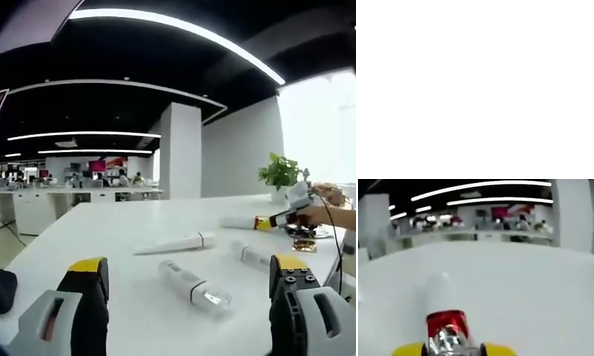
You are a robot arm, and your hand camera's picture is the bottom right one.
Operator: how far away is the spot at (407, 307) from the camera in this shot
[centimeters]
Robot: 18.8 centimeters or so.
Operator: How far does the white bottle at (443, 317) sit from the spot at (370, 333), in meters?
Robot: I'd say 0.109 meters.
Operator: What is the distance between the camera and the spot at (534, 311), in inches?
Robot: Roughly 7.2 inches.
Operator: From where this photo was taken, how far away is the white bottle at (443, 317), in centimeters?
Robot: Depth: 10.6 centimeters.
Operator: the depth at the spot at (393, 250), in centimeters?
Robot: Roughly 332.2 centimeters.
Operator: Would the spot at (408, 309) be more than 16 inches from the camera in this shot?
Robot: no
